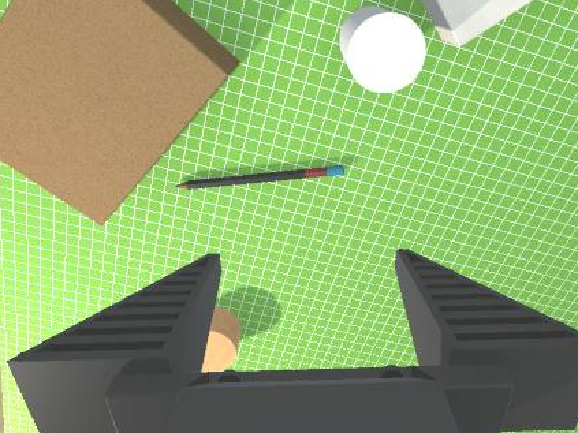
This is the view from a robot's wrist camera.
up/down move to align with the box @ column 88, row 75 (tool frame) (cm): up: 4.6
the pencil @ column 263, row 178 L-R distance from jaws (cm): left: 3.1
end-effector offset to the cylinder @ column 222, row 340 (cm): left: 7.1, down: 17.6 and forward: 12.8
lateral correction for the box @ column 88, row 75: left
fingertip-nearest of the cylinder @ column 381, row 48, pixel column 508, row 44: cylinder @ column 381, row 48
